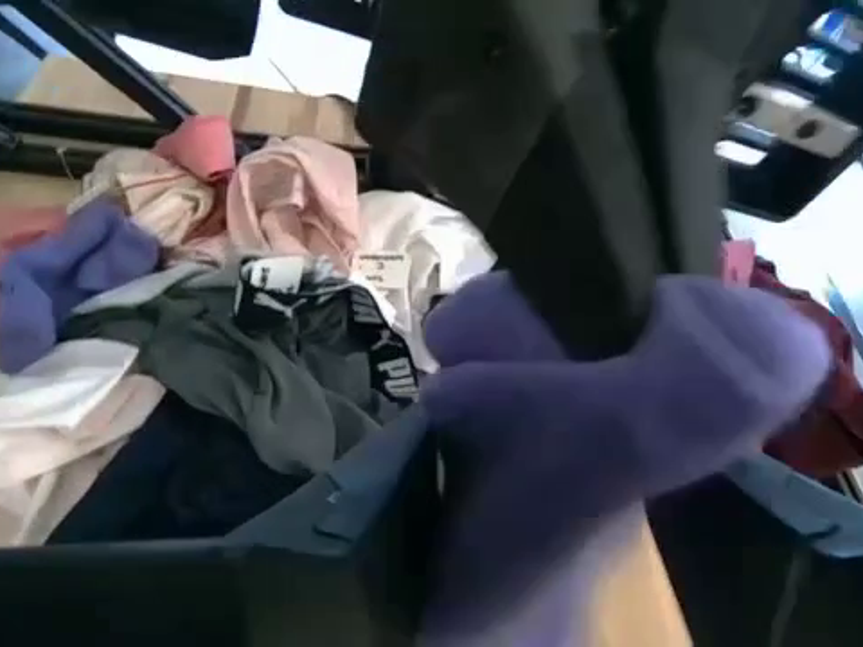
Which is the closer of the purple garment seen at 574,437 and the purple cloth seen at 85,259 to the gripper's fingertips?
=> The purple garment
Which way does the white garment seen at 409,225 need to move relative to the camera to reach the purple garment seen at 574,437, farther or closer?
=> Closer
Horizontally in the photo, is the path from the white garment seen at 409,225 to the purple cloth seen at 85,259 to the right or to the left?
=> Left
